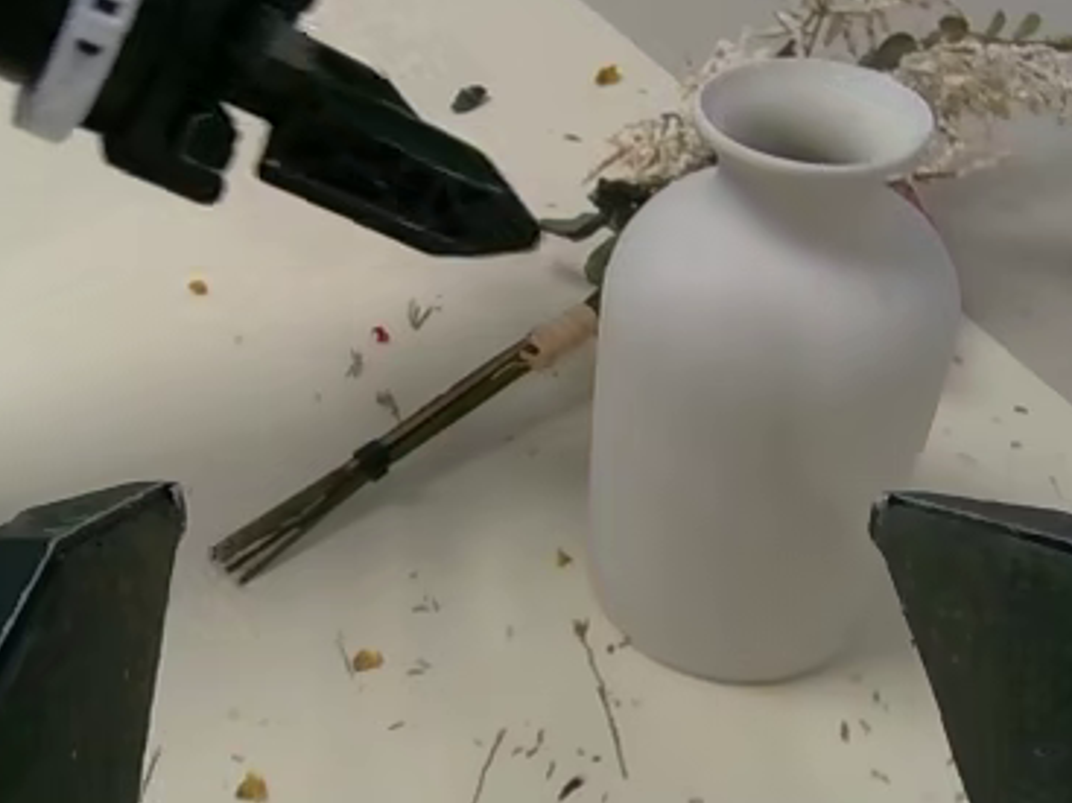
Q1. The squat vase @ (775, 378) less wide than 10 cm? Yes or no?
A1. yes

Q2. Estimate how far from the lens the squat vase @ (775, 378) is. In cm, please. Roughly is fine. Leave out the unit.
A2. 23

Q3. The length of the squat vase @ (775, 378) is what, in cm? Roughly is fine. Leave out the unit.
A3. 15

